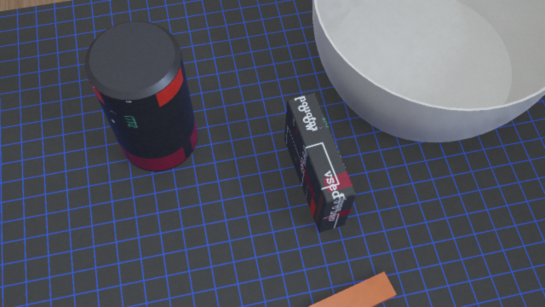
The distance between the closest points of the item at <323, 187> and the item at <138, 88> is 7.5 cm.
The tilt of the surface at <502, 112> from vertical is 2°.
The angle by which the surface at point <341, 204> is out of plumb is 0°.
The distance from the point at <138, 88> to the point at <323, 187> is 14.5 cm.
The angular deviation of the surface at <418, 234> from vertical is 90°.
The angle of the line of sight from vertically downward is 26°.
